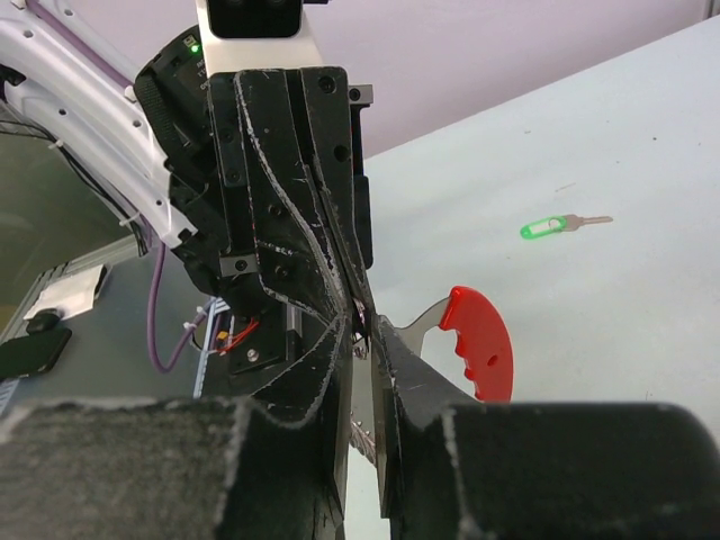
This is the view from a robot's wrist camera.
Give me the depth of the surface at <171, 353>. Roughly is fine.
58 centimeters.

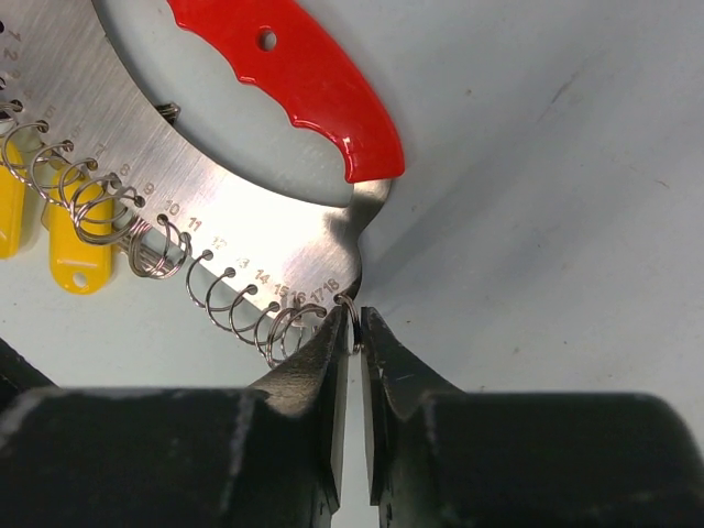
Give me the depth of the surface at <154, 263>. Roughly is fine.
17 centimeters.

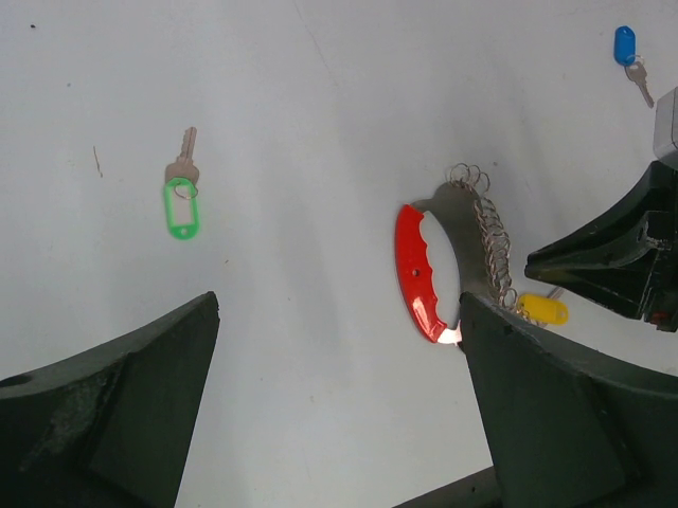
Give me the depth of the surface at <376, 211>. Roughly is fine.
36 centimeters.

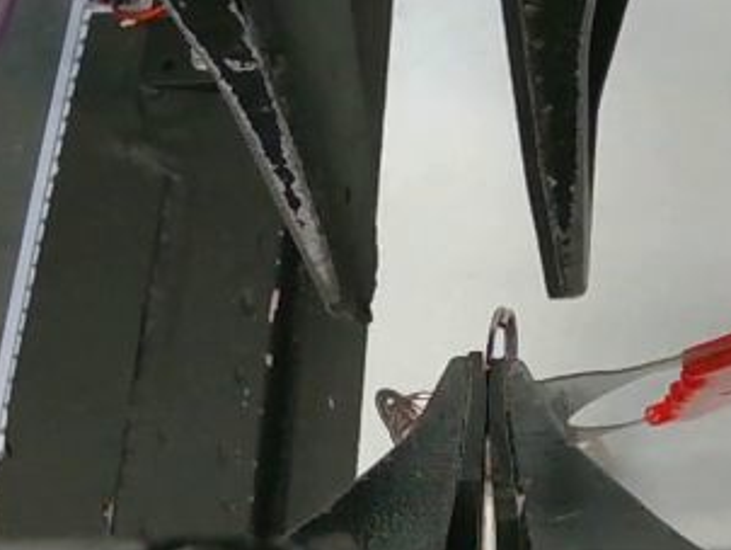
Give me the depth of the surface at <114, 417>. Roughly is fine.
43 centimeters.

